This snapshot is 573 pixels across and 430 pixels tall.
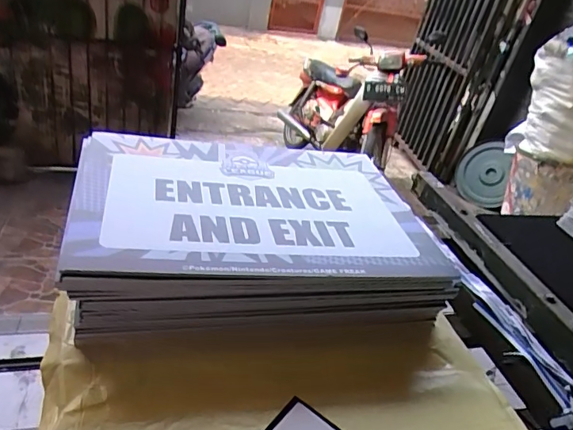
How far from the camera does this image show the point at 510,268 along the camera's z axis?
98.4 cm

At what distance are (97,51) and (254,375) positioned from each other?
2.169 meters

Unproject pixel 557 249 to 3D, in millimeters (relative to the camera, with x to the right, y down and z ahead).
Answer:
(657, 84, 1198)

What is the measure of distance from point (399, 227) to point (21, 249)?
1.896m

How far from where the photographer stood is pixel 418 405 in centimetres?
67.6

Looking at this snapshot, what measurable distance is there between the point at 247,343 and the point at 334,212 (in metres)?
0.289

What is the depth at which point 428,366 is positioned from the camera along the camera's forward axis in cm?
74.8

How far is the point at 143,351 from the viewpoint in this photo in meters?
0.644

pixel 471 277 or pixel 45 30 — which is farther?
pixel 45 30

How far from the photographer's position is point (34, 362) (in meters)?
1.565

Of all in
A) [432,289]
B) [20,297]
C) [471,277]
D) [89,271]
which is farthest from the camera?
[20,297]

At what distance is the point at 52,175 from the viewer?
7.961ft

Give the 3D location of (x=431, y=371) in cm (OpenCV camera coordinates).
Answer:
(22.2, 24.2, 74.4)

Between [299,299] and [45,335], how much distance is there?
53.00 inches

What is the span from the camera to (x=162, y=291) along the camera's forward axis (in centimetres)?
62.1

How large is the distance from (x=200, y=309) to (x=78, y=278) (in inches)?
6.66

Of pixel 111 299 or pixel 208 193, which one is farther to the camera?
pixel 208 193

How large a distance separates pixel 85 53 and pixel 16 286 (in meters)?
1.216

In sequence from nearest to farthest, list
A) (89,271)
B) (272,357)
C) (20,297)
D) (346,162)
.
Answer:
(89,271)
(272,357)
(346,162)
(20,297)

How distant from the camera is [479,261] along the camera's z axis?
3.406 ft

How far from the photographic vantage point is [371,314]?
0.743m

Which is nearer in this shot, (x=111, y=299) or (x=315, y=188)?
(x=111, y=299)

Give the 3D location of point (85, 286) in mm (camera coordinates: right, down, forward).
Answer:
(-258, 91, 584)
